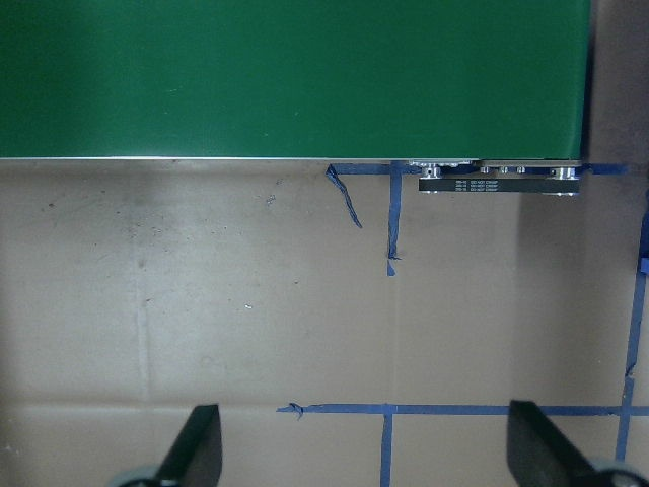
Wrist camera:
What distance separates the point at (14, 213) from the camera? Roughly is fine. 0.45 m
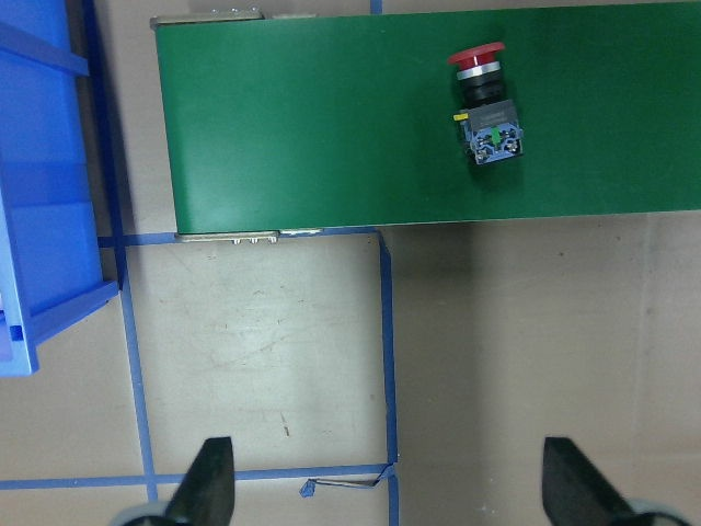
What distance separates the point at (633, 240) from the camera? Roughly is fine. 0.46 m
